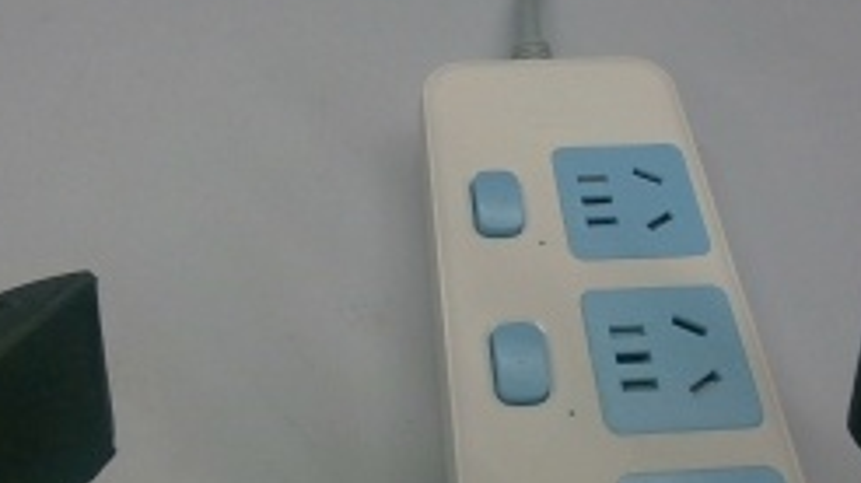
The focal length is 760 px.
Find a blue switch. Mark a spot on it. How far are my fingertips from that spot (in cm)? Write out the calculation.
Where the fingertips would meet: pixel (468, 295), depth: about 11.2 cm
Blue switch: pixel (519, 358), depth: about 16.3 cm
Forward = object depth - fingertip depth = 16.3 - 11.2 = 5.1 cm
Right of the fingertips: about 1.5 cm
Down from the fingertips: about 1.7 cm
Straight-line distance = sqrt(forward^2 + right^2 + down^2) = sqrt(5.1^2 + 1.5^2 + 1.7^2) = 5.6 cm
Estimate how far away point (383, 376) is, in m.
0.19
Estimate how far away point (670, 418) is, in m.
0.16
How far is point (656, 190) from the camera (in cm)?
18.8
